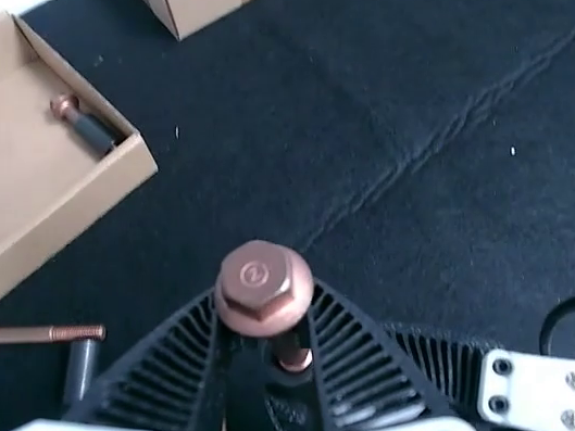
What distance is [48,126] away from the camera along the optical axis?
0.329m

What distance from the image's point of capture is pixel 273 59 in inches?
13.61

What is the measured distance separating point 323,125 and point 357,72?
4.7 cm

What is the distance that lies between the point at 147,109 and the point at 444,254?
0.695 feet

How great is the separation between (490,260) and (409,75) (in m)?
0.137

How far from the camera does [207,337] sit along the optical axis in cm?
10.4

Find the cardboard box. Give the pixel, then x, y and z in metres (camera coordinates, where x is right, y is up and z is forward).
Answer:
[10,141], at (-0.178, 0.047, 0.325)

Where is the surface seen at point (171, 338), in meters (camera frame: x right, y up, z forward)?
(-0.024, -0.025, 0.101)

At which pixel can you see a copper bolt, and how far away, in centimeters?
[265, 282], 10.7 centimeters

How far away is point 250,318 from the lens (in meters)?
0.108

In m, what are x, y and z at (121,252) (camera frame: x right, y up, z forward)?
(-0.098, -0.022, 0.296)

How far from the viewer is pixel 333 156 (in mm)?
322

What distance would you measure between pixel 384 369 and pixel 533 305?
0.229 m

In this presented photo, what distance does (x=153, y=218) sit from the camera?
0.997 ft

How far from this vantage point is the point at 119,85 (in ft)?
1.103

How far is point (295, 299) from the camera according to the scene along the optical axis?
10.9 cm
